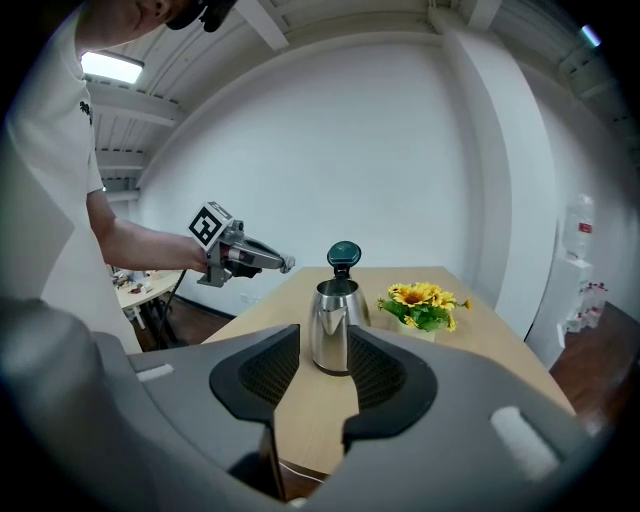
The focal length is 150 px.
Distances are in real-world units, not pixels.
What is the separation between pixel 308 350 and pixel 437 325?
34.4cm

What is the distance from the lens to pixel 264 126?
992 millimetres

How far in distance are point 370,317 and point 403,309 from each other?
7.67 inches

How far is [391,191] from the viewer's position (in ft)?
2.844

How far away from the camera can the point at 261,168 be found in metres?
1.087

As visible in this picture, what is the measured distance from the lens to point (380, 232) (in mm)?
948

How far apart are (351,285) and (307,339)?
24.5cm

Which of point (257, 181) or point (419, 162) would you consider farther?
point (257, 181)

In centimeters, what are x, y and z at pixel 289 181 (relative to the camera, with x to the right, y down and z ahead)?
(-23.6, -53.5, 104.8)

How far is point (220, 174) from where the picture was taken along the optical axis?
4.022 ft

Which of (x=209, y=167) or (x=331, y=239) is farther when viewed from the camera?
(x=209, y=167)

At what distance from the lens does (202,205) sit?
219mm

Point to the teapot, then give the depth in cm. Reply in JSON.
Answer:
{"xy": [331, 325], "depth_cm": 27.2}

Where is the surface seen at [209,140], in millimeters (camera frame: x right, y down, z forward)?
(-1211, -1225, 1182)

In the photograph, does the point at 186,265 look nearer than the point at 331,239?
Yes

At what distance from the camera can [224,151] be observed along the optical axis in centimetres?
115.6

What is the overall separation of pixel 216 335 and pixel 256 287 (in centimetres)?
99.6

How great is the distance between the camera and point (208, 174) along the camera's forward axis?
1.276m
